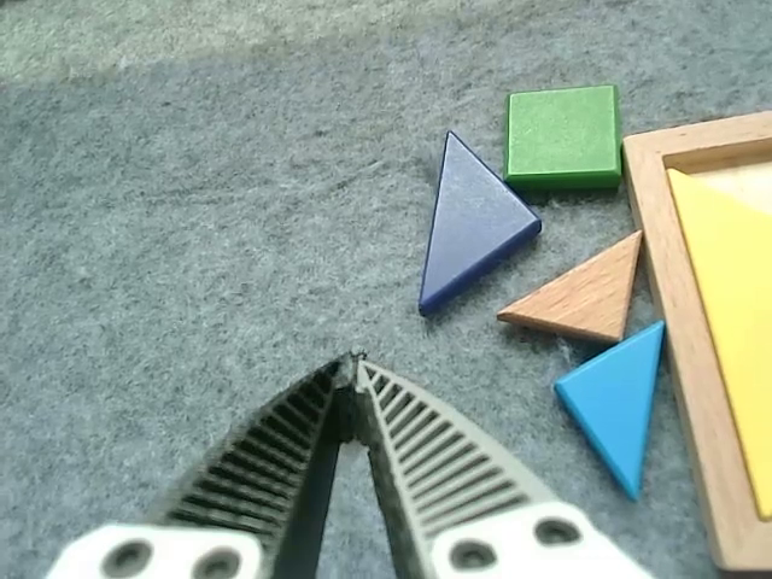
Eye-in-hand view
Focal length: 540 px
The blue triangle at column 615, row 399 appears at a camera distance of 5.5 in.
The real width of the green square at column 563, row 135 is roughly 1.4 in.
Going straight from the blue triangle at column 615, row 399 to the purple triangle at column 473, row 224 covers 2.5 in.
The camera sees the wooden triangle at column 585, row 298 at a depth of 6.0 in.
